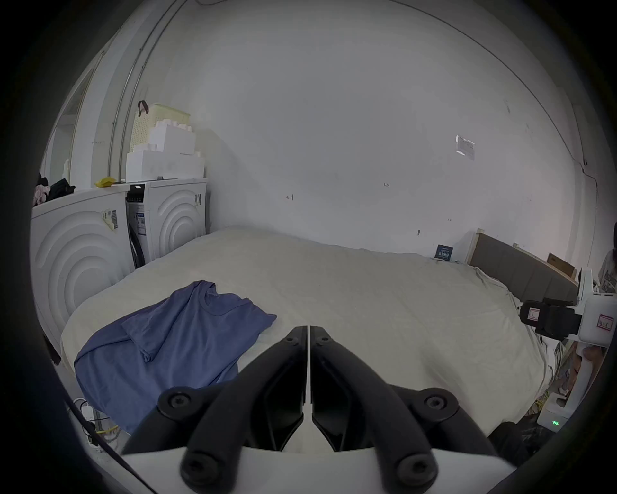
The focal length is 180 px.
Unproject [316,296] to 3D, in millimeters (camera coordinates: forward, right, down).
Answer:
(598, 23, 164)

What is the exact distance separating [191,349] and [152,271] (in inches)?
16.58

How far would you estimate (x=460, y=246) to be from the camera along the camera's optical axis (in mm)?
1232

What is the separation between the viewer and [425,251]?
1.270 metres

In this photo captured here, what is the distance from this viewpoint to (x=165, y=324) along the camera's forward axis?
0.338 m

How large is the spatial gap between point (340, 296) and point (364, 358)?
26.2cm

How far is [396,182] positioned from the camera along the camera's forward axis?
3.714ft

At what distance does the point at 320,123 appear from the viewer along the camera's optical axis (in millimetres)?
1038

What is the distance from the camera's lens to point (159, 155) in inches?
25.39

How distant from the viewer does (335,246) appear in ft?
3.816

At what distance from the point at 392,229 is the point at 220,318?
1216 mm

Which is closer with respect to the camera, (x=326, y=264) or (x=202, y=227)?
(x=326, y=264)

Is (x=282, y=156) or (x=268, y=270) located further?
(x=282, y=156)

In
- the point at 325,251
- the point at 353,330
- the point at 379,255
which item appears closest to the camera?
the point at 353,330

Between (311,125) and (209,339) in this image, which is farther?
(311,125)

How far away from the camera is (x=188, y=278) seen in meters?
0.551

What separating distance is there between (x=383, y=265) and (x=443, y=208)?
2.572ft

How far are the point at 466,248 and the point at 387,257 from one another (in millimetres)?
916

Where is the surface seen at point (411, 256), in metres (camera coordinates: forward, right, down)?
(1.187, 0.740, 0.061)

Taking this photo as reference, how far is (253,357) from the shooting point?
0.342 meters

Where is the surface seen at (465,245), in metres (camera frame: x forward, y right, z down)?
(1.223, 1.373, -0.022)

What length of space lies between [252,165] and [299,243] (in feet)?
2.159

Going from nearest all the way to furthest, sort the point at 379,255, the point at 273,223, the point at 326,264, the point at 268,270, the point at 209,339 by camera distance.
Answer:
1. the point at 209,339
2. the point at 268,270
3. the point at 326,264
4. the point at 379,255
5. the point at 273,223
